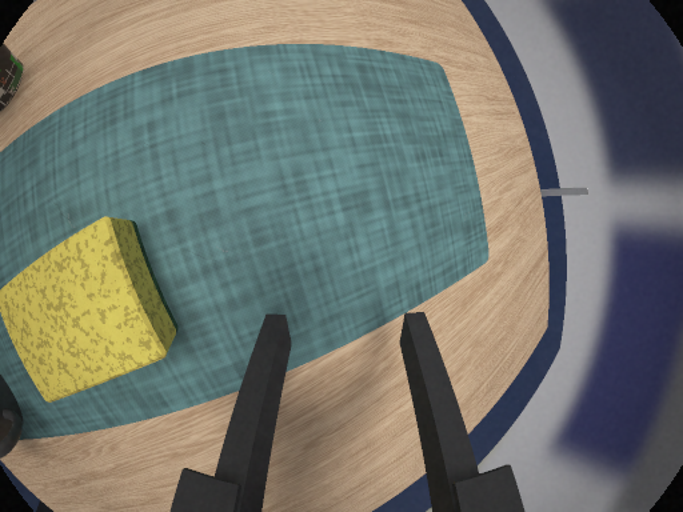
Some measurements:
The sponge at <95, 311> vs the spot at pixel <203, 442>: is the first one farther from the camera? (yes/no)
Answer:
no
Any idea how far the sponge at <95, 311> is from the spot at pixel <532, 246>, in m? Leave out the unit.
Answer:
0.488
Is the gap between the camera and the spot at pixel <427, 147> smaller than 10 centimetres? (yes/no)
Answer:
no
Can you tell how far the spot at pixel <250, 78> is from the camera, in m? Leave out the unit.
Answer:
0.130
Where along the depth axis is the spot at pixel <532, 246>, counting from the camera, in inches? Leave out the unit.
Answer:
12.4
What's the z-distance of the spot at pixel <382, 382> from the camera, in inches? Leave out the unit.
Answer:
7.8
